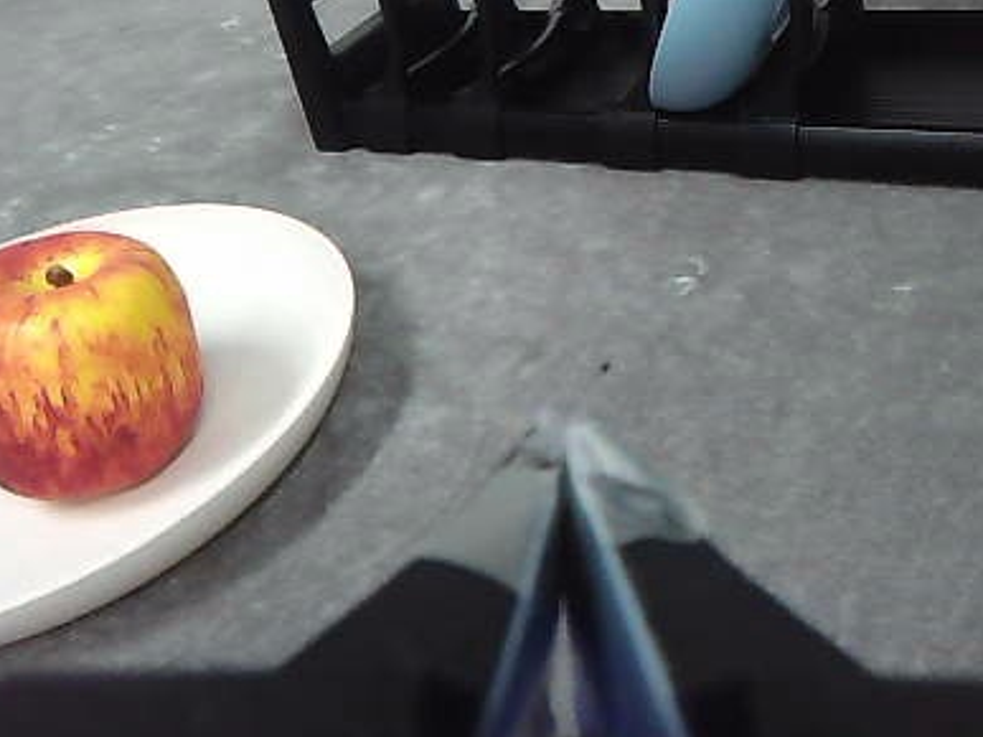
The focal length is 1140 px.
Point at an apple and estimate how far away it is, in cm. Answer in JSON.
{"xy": [64, 334], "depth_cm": 30.2}
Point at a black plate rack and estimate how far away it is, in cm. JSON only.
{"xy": [910, 95], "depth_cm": 45.5}
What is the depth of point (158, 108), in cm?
59.8
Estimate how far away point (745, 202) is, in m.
0.420
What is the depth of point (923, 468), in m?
0.295
